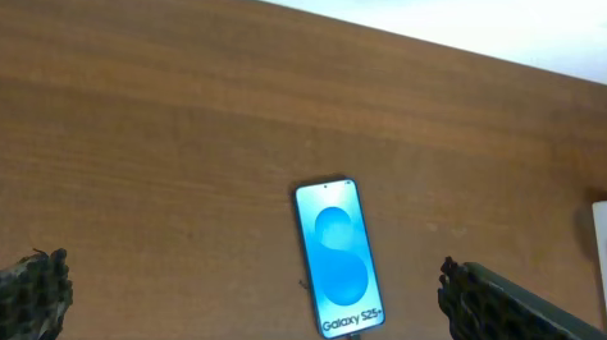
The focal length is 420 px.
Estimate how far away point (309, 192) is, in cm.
45.4
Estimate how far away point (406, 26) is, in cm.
54.0
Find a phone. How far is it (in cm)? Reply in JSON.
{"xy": [329, 210], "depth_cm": 45.5}
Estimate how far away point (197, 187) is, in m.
0.430
